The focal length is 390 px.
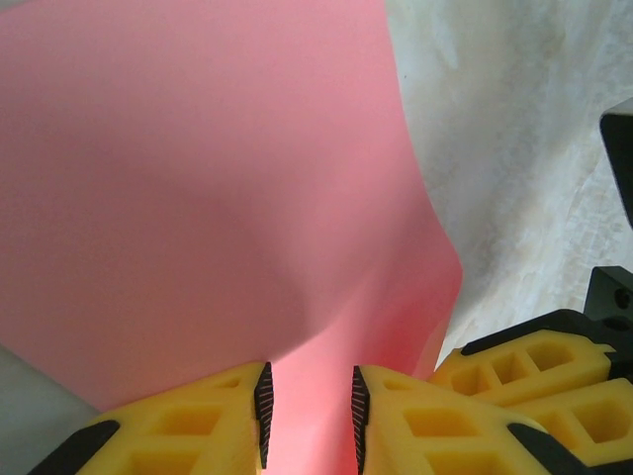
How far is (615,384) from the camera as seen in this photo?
96 mm

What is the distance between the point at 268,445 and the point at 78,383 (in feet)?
0.19

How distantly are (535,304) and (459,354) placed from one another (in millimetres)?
146

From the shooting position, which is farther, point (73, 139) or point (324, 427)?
point (324, 427)

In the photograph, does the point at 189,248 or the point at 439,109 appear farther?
the point at 439,109

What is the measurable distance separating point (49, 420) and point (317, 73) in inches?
3.30

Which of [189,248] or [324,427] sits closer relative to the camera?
[189,248]

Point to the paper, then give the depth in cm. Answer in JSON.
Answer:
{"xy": [198, 197], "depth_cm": 7.3}

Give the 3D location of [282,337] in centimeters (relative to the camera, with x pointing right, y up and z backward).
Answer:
(-0.7, -2.4, -9.8)

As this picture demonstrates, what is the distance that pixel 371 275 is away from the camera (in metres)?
0.12

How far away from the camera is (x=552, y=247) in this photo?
23.1 cm

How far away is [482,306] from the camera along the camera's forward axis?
0.598 ft

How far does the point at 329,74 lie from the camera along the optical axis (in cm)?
8.7

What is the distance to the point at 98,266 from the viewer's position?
0.06 meters

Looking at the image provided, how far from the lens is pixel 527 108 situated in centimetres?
15.9

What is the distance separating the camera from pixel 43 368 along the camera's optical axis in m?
0.06

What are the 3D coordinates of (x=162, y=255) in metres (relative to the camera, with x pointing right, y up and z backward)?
(-0.027, -0.003, -0.071)
